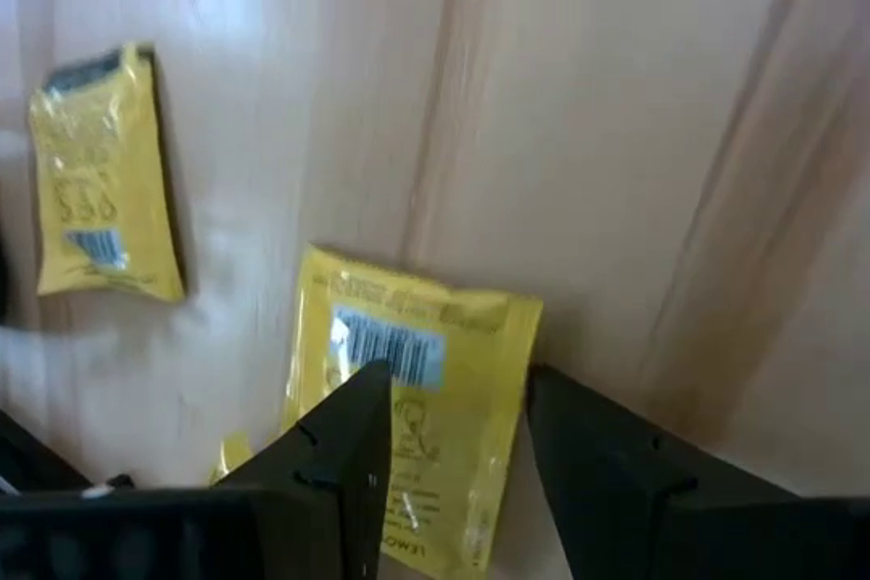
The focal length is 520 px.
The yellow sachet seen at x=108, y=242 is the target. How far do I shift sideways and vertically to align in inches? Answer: 4.3 inches to the left, 0.6 inches up.
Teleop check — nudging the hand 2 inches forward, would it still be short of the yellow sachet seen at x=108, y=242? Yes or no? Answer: Yes.
